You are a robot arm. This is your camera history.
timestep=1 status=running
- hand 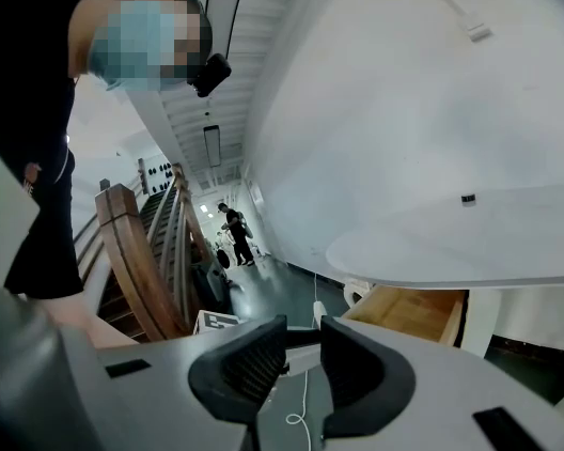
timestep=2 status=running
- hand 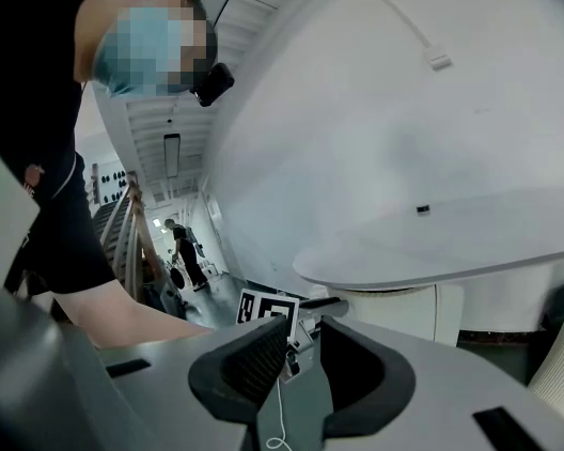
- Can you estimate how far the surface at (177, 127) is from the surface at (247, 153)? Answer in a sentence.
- In the real scene, the surface at (247, 153) and the surface at (177, 127) are separated by 1.35 m, point to point.
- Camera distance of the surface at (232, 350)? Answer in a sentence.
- The camera is separated from the surface at (232, 350) by 0.06 m.
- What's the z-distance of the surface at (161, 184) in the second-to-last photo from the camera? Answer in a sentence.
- The distance from the camera to the surface at (161, 184) in the second-to-last photo is 5.36 m.
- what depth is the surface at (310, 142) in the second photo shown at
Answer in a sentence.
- The surface at (310, 142) in the second photo shown has a depth from the camera of 0.94 m.
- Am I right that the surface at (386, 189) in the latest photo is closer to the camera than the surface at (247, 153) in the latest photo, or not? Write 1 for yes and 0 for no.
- 1
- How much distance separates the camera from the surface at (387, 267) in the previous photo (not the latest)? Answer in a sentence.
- The distance from the camera to the surface at (387, 267) in the previous photo (not the latest) is 0.23 m.
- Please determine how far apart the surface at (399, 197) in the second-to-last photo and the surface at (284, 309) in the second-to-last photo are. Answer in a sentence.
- The 3D distance between the surface at (399, 197) in the second-to-last photo and the surface at (284, 309) in the second-to-last photo comes to 1.43 m.
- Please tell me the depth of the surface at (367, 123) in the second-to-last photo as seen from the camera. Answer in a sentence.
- The surface at (367, 123) in the second-to-last photo sits 0.70 m from the camera.
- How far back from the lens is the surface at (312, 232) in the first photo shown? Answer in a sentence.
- The range from the camera to the surface at (312, 232) in the first photo shown is 1.65 m.
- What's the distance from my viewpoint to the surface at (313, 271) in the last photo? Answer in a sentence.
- Along the camera's viewing axis, the surface at (313, 271) in the last photo is 0.34 m out.
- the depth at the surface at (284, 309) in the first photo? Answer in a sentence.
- The estimated depth of the surface at (284, 309) in the first photo from the camera is 1.52 m.
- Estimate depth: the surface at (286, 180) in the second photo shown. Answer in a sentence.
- The range from the camera to the surface at (286, 180) in the second photo shown is 1.20 m.
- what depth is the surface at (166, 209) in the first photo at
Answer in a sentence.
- In camera coordinates, the surface at (166, 209) in the first photo has a depth of 1.40 m.
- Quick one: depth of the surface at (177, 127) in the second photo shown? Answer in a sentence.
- The image puts the surface at (177, 127) in the second photo shown at a depth of 1.90 m.
